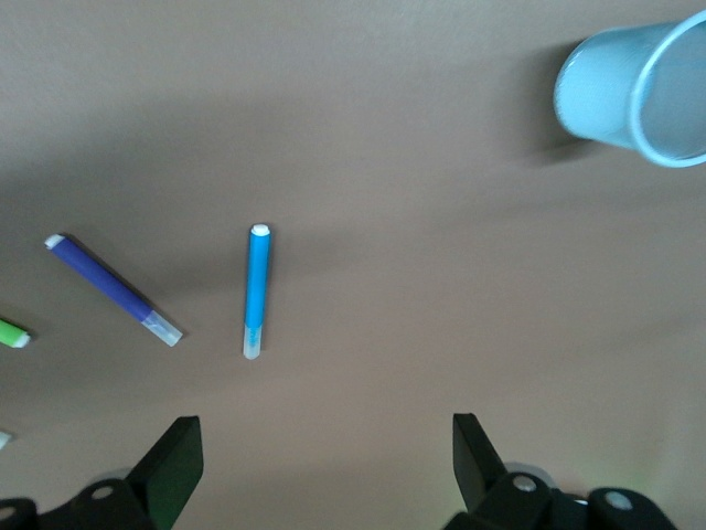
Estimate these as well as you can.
can see the blue cup ... yes
blue marker visible ... yes
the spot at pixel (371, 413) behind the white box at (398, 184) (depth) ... not in frame
